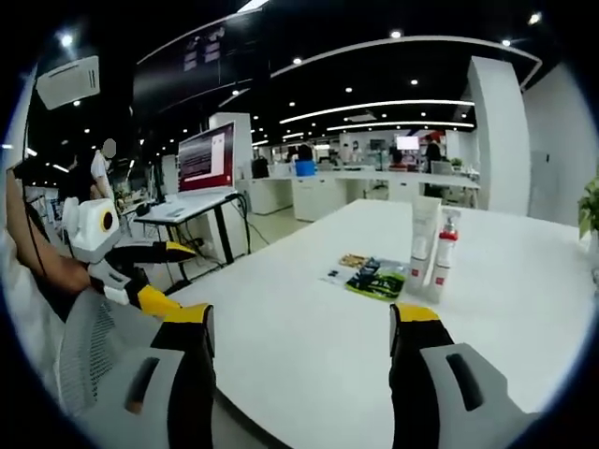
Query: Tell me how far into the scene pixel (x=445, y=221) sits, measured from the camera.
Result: 0.280 metres.
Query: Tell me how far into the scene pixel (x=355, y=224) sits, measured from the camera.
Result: 0.777 metres.
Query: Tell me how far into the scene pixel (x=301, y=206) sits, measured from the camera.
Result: 3.256 metres.
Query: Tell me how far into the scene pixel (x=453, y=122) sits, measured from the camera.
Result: 4.004 metres.
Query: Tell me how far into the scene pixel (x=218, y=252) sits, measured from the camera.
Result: 1.997 metres.
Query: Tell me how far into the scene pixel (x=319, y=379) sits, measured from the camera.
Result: 0.199 metres.
